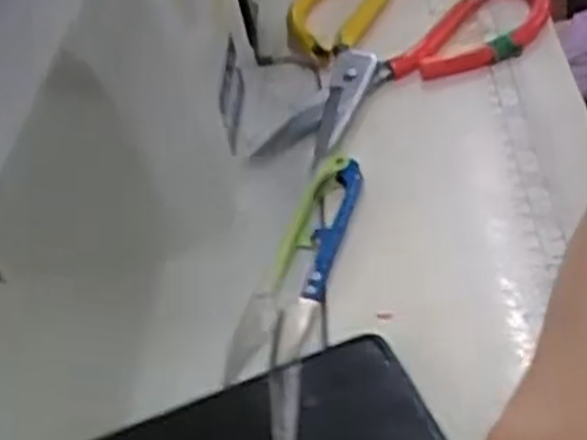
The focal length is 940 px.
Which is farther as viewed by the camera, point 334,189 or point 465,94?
point 465,94

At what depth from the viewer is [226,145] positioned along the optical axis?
41.6cm

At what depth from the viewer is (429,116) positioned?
441 mm

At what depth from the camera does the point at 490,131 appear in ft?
1.386

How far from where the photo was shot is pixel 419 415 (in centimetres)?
31.0

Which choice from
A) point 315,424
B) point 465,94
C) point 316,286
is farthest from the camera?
point 465,94

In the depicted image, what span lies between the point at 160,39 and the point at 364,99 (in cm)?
14.3

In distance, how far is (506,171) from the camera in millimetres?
402

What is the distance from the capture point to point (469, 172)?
40.7 cm

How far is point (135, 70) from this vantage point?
0.339m

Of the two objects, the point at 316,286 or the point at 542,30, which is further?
the point at 542,30

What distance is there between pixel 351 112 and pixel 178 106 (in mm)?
107

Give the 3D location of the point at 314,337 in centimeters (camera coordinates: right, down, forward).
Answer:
(0.8, 4.5, 36.2)

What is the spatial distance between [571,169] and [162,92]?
6.93 inches

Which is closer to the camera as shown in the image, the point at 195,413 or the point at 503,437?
the point at 503,437

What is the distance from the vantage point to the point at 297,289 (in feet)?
1.188

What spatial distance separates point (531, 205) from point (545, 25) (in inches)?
5.89

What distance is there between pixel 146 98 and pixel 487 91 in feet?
0.575

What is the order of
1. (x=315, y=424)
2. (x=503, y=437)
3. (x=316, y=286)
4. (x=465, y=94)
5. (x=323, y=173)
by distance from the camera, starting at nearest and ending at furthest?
(x=503, y=437) < (x=315, y=424) < (x=316, y=286) < (x=323, y=173) < (x=465, y=94)

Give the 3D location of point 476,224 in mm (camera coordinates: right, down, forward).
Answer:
(76, 2, 384)

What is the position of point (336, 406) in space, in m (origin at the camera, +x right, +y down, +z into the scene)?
(0.014, 0.062, 0.312)

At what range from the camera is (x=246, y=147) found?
0.439 m

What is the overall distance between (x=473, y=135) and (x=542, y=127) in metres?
0.033
